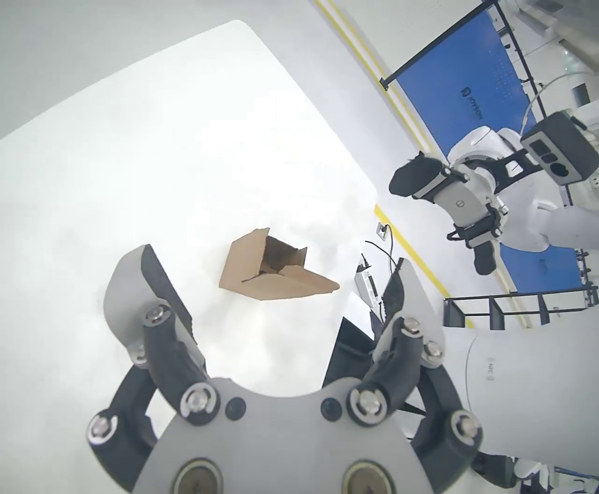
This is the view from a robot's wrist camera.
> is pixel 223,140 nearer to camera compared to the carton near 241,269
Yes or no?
no
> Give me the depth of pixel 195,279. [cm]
33cm
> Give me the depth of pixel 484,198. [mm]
248mm
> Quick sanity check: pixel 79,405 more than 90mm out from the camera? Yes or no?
yes
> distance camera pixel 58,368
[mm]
216mm
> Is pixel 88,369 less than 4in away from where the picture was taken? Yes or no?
no
